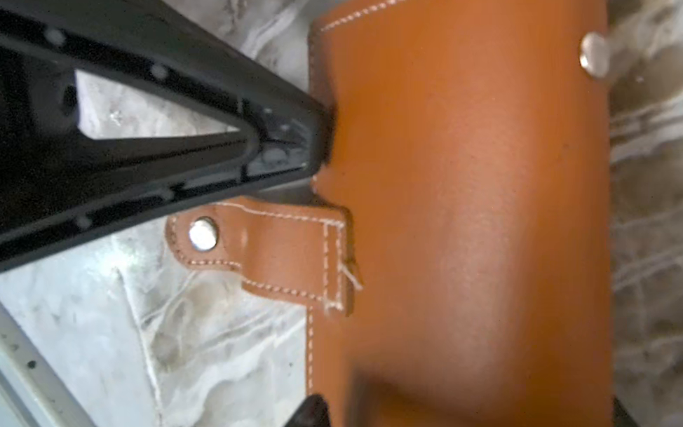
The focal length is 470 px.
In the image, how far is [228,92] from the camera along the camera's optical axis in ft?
0.332

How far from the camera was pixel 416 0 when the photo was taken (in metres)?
0.081

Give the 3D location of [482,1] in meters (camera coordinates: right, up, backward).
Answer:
(0.023, 0.033, -0.072)

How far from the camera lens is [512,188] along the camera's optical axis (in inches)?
2.86

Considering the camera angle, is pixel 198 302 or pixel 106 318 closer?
pixel 198 302

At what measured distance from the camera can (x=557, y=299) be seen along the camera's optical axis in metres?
0.072

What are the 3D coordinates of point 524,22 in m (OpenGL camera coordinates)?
(0.029, 0.029, -0.069)

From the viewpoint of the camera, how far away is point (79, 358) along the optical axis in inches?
8.86

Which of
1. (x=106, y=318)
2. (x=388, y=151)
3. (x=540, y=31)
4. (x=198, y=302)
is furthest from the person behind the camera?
(x=106, y=318)

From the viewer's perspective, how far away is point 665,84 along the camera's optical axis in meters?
0.074

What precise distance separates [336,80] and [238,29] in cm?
5.3

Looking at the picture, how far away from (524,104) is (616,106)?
0.025 m

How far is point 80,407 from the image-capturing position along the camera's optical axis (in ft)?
0.763

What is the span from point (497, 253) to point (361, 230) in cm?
3.3

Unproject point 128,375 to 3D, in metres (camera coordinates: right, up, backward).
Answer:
(-0.072, -0.053, -0.203)

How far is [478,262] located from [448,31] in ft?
0.122

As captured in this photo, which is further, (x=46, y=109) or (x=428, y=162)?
(x=46, y=109)

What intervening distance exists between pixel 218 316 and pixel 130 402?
6.3cm

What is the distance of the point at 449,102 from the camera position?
0.078 metres

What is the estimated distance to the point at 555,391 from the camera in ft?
0.239

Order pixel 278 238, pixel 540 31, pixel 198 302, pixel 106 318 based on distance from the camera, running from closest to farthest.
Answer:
pixel 540 31 < pixel 278 238 < pixel 198 302 < pixel 106 318

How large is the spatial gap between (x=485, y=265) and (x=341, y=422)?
0.169 feet

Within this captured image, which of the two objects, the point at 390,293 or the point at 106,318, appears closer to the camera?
the point at 390,293
